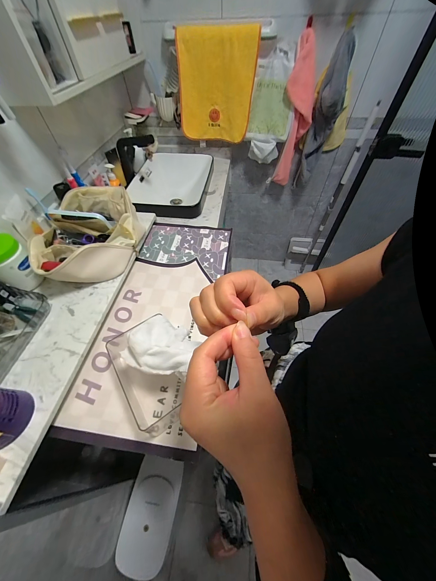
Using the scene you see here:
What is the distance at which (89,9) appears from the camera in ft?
2.21

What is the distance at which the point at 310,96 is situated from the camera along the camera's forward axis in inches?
30.52

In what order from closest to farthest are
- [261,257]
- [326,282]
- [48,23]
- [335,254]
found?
[326,282]
[48,23]
[335,254]
[261,257]

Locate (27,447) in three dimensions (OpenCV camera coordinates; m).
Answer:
(-0.297, 0.244, 0.337)

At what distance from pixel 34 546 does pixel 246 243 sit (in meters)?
1.40

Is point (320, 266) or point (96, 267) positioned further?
point (320, 266)

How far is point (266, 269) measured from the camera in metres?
1.46

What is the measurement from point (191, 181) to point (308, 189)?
583mm

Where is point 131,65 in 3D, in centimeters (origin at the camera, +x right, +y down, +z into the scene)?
(-28.8, -75.4, 72.5)

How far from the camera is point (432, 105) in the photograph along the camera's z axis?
2.236 ft

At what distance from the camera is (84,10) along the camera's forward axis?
682 millimetres

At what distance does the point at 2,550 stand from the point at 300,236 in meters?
1.47

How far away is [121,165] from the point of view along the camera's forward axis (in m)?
0.87

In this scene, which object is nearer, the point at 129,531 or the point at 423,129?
the point at 129,531

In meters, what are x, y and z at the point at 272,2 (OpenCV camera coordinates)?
(0.155, -0.821, 0.617)

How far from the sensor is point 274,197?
1166 mm

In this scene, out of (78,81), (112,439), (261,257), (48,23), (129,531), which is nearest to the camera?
(112,439)

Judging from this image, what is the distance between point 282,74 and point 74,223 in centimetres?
86.5

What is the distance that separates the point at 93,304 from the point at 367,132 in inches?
43.92

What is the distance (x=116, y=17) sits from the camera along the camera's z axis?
586 millimetres

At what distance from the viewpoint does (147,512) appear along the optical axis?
66.0 cm

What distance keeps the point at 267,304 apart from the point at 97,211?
626 mm

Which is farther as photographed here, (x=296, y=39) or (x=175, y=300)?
(x=296, y=39)
